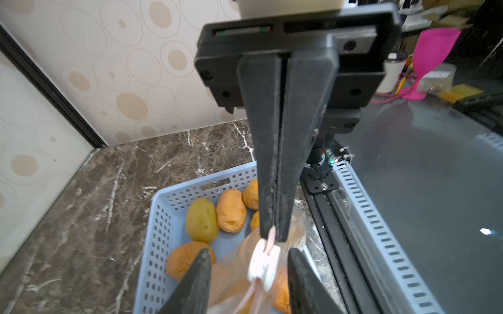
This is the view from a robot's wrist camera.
* **point-to-point distance the potato at x=231, y=210–the blue basket at x=163, y=217 (m):** 0.15
* **the potato at x=231, y=210 width, estimated (m):** 0.06
